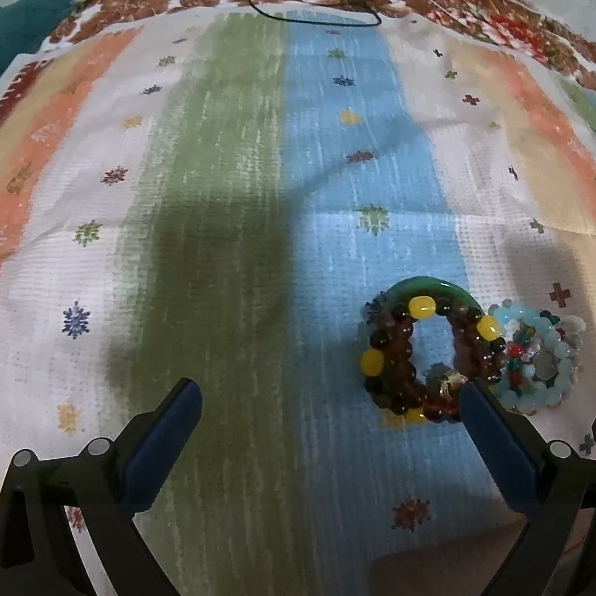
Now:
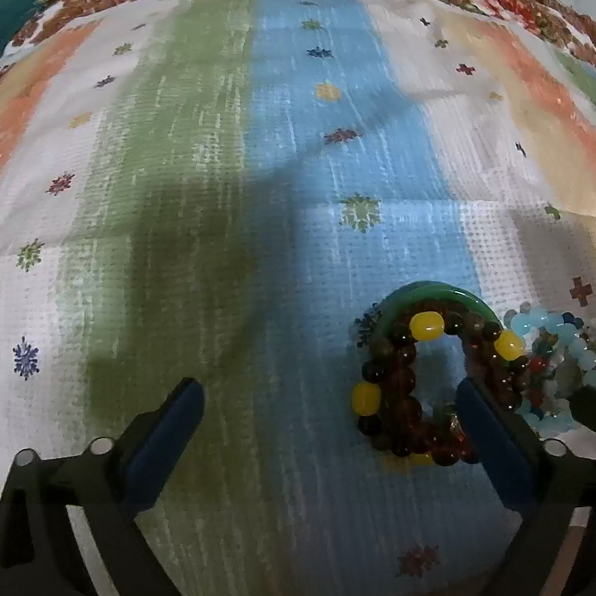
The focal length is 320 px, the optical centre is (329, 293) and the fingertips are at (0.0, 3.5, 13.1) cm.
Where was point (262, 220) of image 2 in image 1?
[295, 220]
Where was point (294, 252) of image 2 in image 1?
[320, 247]
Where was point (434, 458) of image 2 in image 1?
[426, 415]
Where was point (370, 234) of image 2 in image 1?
[381, 237]
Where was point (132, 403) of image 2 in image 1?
[177, 359]
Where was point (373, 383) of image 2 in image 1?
[378, 350]
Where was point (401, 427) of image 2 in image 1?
[399, 388]
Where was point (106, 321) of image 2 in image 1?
[159, 292]
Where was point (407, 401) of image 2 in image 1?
[404, 364]
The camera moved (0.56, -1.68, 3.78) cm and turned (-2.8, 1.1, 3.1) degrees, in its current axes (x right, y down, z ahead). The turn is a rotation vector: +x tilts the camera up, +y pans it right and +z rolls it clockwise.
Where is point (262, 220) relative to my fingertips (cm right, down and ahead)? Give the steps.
In image 1: (295, 220)
Lens distortion: small
Corrected for the turn = (295, 220) rotated by (2.8, -1.1, -3.1) degrees = (284, 205)
Disparity in x = 284 − 262 = 22 px
Pixels from centre = 284 − 329 = -45 px
Depth = (focal length × move right − pixels from centre × move ahead) / disparity = (320 × 0.56 − (-45) × 3.78) / 22 = (179.2 − (-170.1)) / 22 = 349.3 / 22 = 15.9 cm
Right of the camera ≈ -3.5 cm
Down from the camera ≈ -3.7 cm
From the fingertips = (right, down, depth) − fingertips = (-3.5, -3.7, 15.9) − (0.0, 3.5, 13.1) = (-3.5, -7.2, 2.8) cm
Between the fingers? no
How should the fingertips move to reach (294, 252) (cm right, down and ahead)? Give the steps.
In image 1: (320, 247)
Lens distortion: small
Corrected for the turn = (320, 247) rotated by (2.8, -1.1, -3.1) degrees = (311, 232)
Disparity in y = 232 − 252 = -20 px
Pixels from centre = 232 − 293 = -61 px
Depth = (focal length × move down − pixels from centre × move ahead) / disparity = (320 × (-1.68) − (-61) × 3.78) / (-20) = (-537.6 − (-230.58)) / (-20) = -307.02 / (-20) = 15.4 cm
Right of the camera = (x − centre x) × depth / focal length = (294 − 329) × 15.4 / 320 = -1.7 cm
Down from the camera = (y − centre y) × depth / focal length = (252 − 293) × 15.4 / 320 = -2.0 cm
From the fingertips = (right, down, depth) − fingertips = (-1.7, -2.0, 15.4) − (0.0, 3.5, 13.1) = (-1.7, -5.5, 2.3) cm
Between the fingers? no
